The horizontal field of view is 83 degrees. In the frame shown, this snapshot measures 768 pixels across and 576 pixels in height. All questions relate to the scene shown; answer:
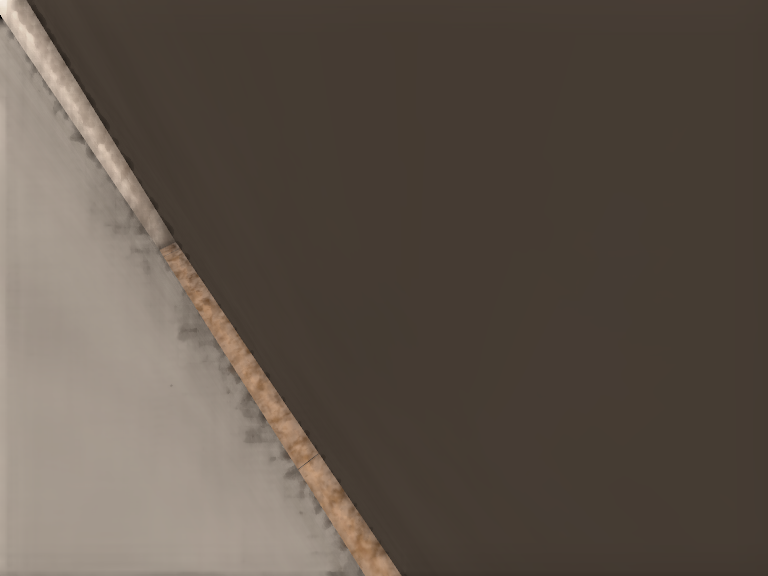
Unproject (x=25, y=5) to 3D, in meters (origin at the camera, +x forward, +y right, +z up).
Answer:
(1.246, -1.036, 0.816)

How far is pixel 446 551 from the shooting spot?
309mm

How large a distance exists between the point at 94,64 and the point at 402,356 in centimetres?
61.6

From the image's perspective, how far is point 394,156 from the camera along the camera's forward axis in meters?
0.088

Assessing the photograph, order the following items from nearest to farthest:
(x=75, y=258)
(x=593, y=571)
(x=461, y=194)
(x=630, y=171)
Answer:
(x=630, y=171) → (x=461, y=194) → (x=593, y=571) → (x=75, y=258)

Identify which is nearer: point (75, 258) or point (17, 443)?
point (17, 443)

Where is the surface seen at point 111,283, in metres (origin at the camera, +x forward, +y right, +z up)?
(0.237, -0.150, 0.002)

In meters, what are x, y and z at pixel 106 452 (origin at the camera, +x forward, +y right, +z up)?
(0.096, -0.062, -0.037)

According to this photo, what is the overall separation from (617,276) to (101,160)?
6.457ft

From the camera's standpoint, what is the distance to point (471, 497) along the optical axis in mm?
178

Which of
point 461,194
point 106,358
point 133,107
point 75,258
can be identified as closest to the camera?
point 461,194

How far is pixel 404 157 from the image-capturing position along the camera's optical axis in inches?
3.35

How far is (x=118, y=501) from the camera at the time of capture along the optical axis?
0.287ft

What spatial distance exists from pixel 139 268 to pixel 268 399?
117.3cm

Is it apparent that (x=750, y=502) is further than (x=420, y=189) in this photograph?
No

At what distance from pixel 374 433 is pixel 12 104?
0.343 m

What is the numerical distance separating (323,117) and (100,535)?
3.75 inches

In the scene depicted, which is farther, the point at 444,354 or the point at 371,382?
the point at 371,382

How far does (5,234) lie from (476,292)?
131 millimetres

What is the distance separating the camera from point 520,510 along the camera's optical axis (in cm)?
13.8

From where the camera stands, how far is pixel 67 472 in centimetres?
7.6

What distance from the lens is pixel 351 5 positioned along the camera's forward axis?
74 millimetres

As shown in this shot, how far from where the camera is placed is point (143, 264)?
540 mm
